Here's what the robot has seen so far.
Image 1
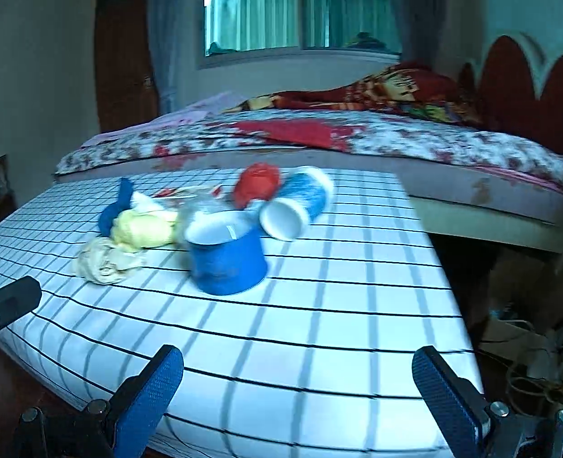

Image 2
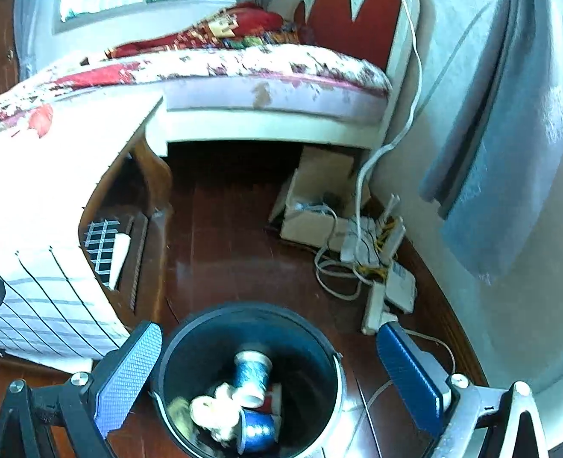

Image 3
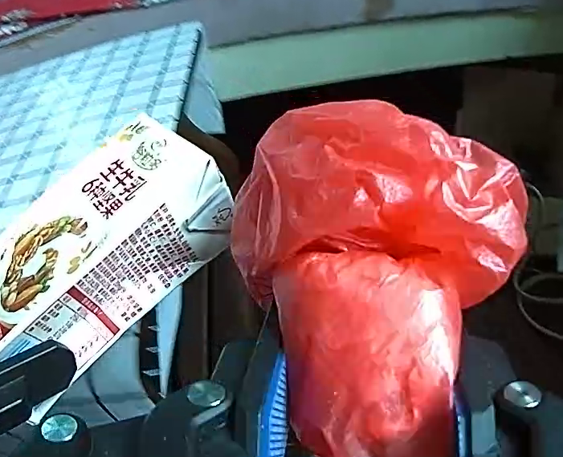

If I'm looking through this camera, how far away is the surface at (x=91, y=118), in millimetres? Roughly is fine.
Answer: 469
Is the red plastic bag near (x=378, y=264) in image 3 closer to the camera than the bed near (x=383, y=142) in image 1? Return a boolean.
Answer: True
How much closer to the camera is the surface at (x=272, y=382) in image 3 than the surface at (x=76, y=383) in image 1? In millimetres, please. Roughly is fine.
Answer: 82
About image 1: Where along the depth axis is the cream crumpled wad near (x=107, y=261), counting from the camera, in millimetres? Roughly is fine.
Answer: 260
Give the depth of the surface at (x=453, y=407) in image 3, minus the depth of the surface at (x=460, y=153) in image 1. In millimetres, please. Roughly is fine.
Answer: -484
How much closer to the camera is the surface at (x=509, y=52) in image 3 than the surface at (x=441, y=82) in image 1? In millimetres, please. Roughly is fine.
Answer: 351
